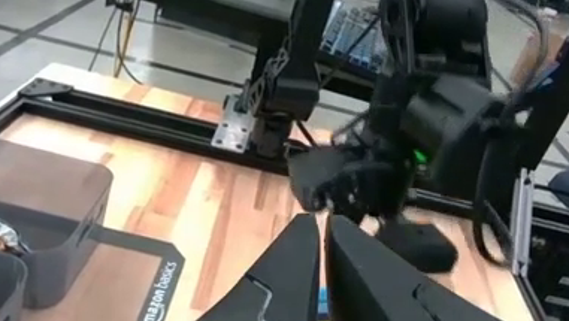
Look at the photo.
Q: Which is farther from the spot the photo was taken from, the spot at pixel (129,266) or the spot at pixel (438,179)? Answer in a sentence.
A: I'd go with the spot at pixel (129,266).
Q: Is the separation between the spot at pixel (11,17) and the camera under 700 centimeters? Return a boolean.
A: True
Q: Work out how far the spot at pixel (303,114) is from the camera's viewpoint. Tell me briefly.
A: About 66.9 centimeters.
